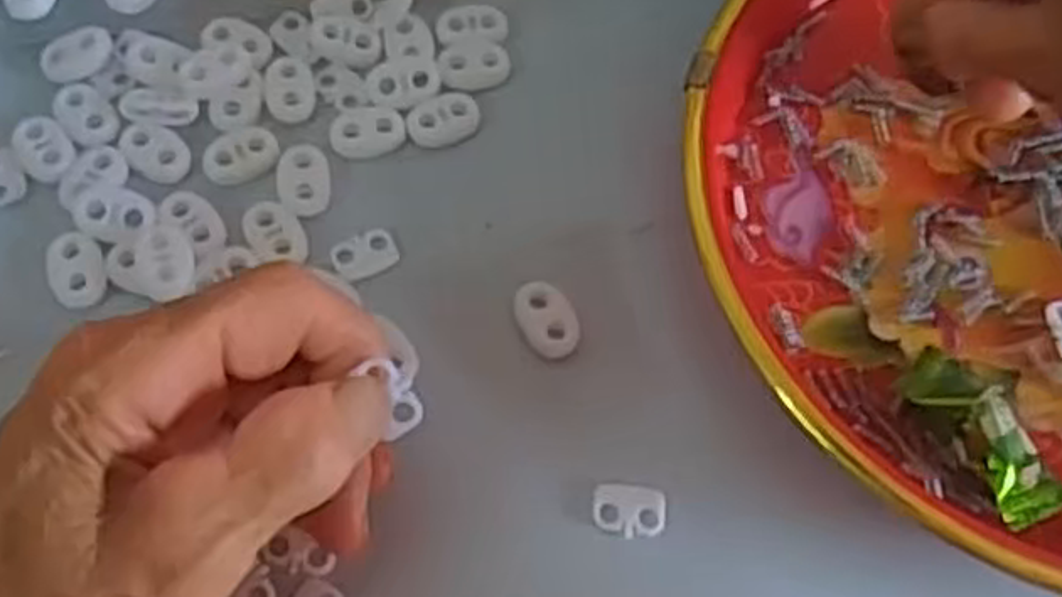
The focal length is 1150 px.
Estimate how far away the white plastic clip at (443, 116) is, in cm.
34.1
